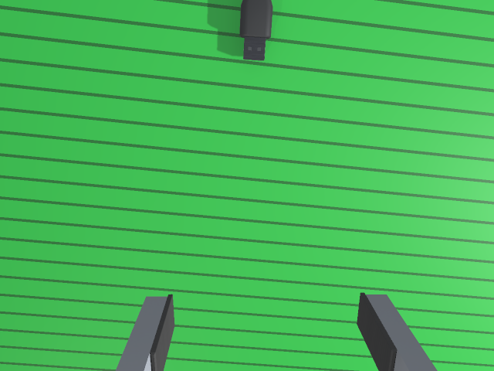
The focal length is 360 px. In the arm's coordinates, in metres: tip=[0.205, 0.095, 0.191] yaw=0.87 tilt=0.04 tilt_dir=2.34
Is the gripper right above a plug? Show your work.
Plug: at (255, 27)
Spot straight below the gripper: (253, 210)
Gap right in the picture ≈ -0.001 m
Gap up in the picture ≈ 0.109 m
Picture right, in the arm's axes = (cos(yaw), sin(yaw)) = (cos(0.87), sin(0.87)) = (0.645, 0.764)
Picture up, in the arm's axes = (-sin(yaw), cos(yaw)) = (-0.764, 0.645)
Move = gap right × picture right + gap up × picture up = -0.001 × (0.645, 0.764) + 0.109 × (-0.764, 0.645) = (-0.084, 0.070) m
Target = tip + move = (0.205, 0.095) + (-0.084, 0.070) = (0.121, 0.165) m
Distance to move = √((-0.084)² + 0.070²) = 0.109 m
Lined up (within 0.02 m)? 0.109 ≥ 0.02, so no
